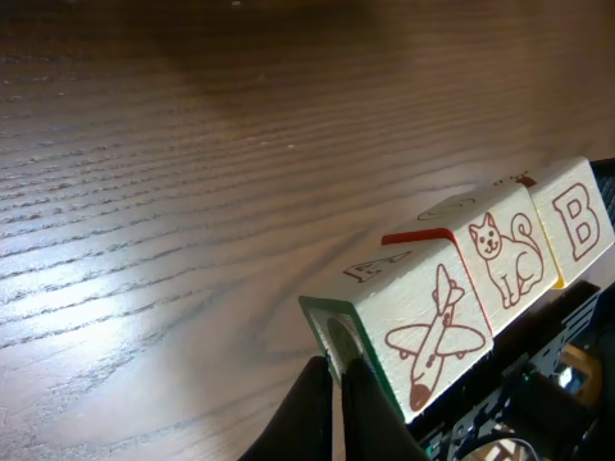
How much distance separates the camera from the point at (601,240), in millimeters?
113 millimeters
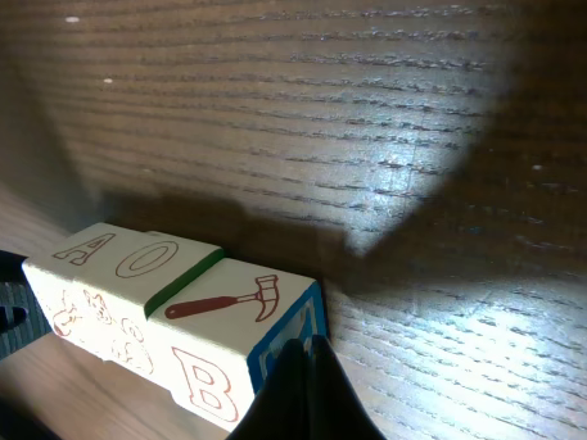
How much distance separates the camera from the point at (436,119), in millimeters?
73 millimeters
